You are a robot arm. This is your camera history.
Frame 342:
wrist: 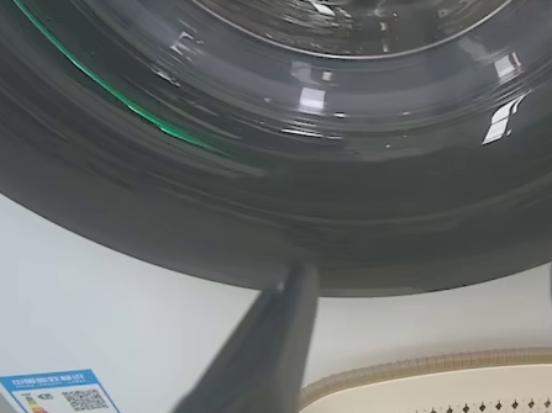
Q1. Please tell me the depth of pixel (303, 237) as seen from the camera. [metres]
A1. approx. 0.345 metres

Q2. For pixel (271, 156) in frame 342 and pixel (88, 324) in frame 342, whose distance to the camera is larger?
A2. pixel (88, 324) in frame 342

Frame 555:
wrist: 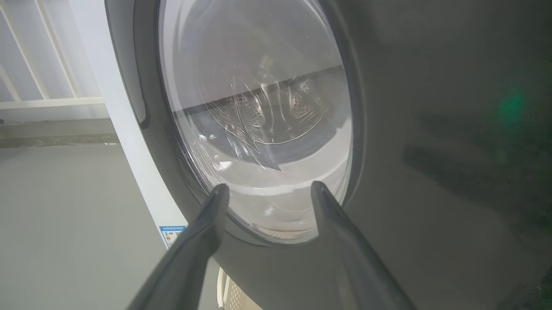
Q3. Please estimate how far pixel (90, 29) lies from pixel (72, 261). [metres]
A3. approx. 0.620 metres

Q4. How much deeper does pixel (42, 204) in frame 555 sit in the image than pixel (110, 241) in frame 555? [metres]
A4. approx. 0.138 metres

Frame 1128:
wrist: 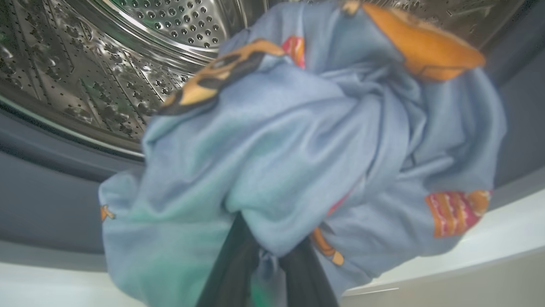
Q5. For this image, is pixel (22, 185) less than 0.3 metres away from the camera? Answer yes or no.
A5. yes

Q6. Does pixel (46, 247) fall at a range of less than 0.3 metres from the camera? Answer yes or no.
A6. yes

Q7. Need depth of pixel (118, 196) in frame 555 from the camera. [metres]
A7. approx. 0.813 metres

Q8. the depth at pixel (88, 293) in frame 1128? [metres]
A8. approx. 0.171 metres

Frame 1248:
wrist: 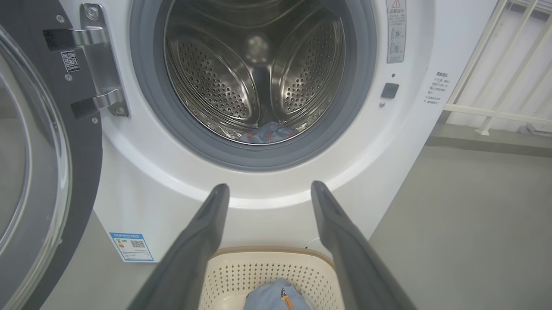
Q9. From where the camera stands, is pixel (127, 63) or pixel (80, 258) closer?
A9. pixel (127, 63)

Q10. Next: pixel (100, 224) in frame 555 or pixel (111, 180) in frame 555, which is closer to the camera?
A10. pixel (100, 224) in frame 555

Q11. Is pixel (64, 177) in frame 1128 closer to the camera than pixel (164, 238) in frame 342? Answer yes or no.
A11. yes

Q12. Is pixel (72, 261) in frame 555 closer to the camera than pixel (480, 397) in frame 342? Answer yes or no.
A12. no

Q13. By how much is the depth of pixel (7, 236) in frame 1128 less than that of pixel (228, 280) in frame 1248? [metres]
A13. 0.355 metres

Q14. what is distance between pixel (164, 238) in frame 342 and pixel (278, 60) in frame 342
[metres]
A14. approx. 0.114 metres

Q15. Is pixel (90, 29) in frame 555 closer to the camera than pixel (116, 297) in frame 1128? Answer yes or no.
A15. no

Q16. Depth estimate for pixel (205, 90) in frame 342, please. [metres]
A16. approx. 0.336 metres

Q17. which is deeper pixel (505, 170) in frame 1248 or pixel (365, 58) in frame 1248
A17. pixel (505, 170) in frame 1248

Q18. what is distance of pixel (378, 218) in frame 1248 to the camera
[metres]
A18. approx. 0.461 metres

